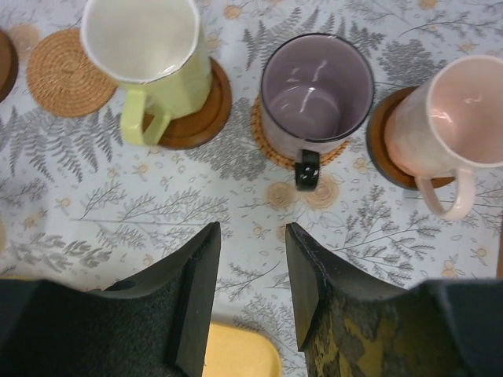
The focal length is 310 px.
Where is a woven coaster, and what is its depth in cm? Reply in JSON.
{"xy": [67, 86], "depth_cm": 32.7}
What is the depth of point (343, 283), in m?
0.077
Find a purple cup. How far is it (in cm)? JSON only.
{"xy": [317, 86], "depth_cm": 30.8}
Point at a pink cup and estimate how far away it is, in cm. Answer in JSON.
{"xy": [448, 114], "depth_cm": 30.8}
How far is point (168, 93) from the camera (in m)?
0.233
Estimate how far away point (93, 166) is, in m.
0.323
